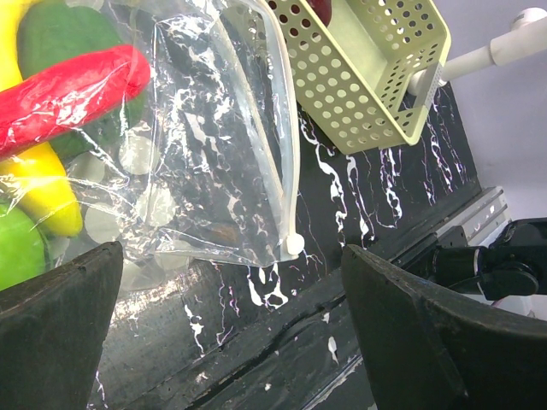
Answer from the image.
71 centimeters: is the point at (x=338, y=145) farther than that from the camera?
Nope
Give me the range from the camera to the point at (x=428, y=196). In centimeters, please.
Approx. 56.3 centimeters
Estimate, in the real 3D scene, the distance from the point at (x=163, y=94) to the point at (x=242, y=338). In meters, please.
Approx. 0.214 meters
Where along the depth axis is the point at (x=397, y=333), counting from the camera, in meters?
Approx. 0.103 meters
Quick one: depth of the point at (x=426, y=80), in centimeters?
Approx. 44.3 centimeters
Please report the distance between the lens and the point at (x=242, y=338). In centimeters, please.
Approx. 31.9 centimeters
